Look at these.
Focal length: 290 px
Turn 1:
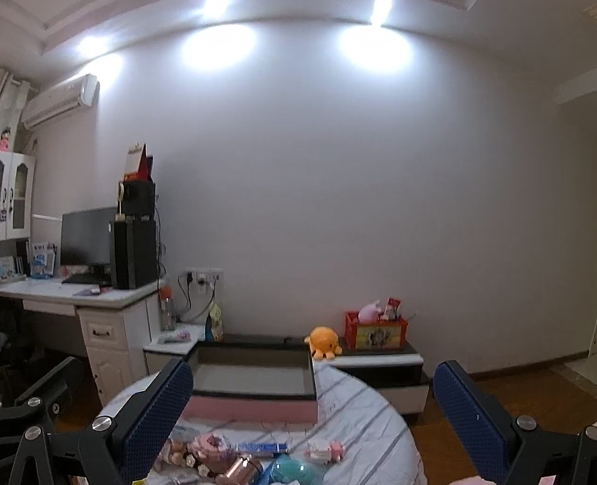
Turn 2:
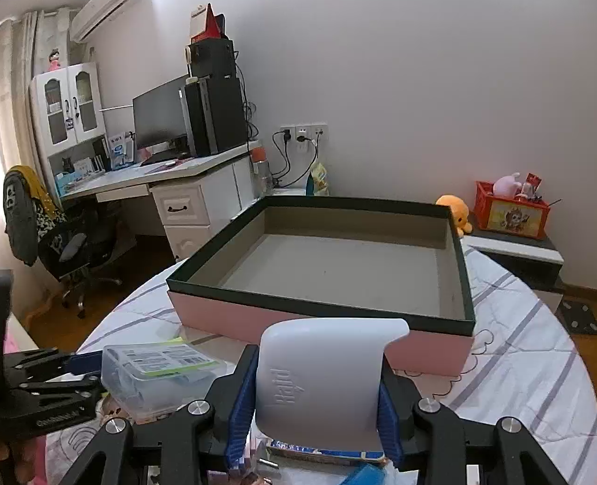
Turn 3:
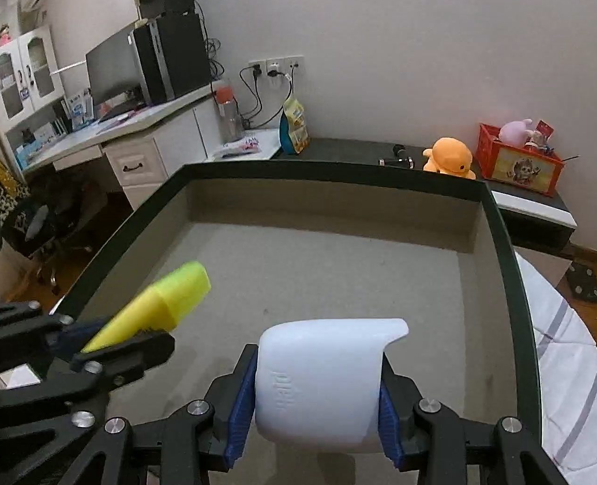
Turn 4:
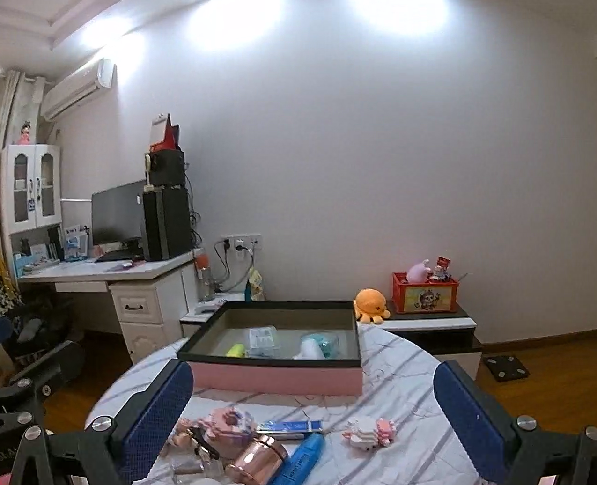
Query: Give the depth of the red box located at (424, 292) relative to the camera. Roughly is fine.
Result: ~1.3m
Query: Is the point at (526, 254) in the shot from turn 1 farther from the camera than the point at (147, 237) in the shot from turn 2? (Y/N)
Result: N
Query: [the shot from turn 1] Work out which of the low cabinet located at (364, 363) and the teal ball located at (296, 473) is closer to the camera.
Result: the teal ball
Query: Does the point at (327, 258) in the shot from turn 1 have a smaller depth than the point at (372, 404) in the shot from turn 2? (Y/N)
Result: N
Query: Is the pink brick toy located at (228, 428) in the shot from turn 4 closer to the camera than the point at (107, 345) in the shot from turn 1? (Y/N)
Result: Y
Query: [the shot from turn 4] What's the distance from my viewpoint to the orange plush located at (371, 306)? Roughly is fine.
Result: ~1.3m
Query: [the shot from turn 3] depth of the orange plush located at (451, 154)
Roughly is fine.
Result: ~0.8m
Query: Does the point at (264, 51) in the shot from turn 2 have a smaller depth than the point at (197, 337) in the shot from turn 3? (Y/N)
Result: N
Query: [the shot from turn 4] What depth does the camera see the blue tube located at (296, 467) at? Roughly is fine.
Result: ~0.2m
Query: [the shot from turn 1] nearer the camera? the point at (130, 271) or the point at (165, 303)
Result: the point at (130, 271)
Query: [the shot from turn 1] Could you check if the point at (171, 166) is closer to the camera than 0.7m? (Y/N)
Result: N
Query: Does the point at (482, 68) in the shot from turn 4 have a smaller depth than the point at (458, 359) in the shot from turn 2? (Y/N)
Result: N
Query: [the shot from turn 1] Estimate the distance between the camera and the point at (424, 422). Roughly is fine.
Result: ~1.3m
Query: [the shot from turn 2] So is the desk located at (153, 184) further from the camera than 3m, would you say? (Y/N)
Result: N
